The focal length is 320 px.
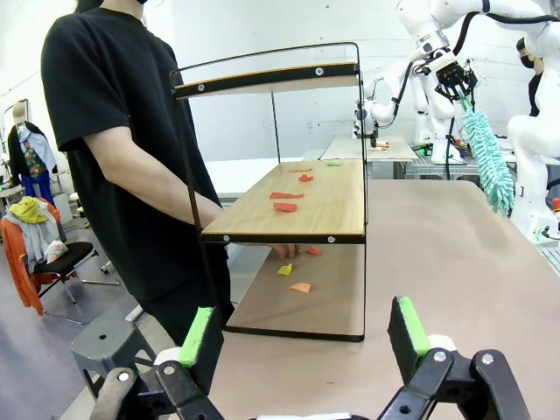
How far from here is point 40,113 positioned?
256.0 cm

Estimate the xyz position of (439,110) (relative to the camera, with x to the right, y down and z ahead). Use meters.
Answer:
(0.944, -0.710, 1.705)

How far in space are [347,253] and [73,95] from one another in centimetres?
57.6

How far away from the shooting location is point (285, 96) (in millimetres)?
3238

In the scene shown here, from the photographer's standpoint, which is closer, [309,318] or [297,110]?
[309,318]

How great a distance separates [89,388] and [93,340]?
0.21 metres

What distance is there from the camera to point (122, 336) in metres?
1.07

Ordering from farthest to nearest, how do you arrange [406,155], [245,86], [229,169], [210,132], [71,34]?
1. [210,132]
2. [406,155]
3. [229,169]
4. [71,34]
5. [245,86]

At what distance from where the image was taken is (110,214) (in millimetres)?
502

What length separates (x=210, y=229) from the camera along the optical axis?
0.40m

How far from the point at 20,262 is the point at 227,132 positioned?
1.99 meters

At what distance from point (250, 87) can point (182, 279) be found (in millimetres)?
433

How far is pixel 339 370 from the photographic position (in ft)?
1.17

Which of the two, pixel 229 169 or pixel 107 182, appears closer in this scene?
pixel 107 182

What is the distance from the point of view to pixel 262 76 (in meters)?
0.30

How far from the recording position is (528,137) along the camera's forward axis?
2.354ft

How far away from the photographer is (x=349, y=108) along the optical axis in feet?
10.36

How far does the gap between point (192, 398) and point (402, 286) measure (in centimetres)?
47.3

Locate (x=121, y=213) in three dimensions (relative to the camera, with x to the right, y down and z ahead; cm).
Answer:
(-29.0, -2.2, 50.2)

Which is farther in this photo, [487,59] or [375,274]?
[487,59]

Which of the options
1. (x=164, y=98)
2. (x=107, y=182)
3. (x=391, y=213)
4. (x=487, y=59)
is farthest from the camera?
(x=487, y=59)

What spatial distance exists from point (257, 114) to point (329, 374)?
314.6 cm

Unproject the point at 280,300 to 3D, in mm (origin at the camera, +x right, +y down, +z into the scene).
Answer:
(-10, 124, 511)
